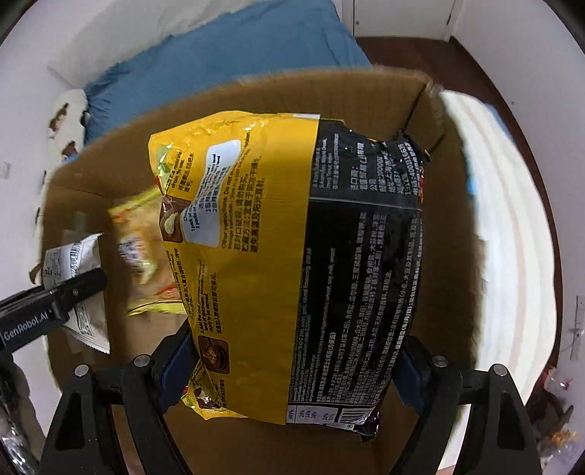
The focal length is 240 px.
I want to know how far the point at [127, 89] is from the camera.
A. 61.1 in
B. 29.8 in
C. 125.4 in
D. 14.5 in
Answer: B
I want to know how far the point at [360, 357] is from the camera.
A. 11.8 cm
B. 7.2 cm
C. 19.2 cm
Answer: B
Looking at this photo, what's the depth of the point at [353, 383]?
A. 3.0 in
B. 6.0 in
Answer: A
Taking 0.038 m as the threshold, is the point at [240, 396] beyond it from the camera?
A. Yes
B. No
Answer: A
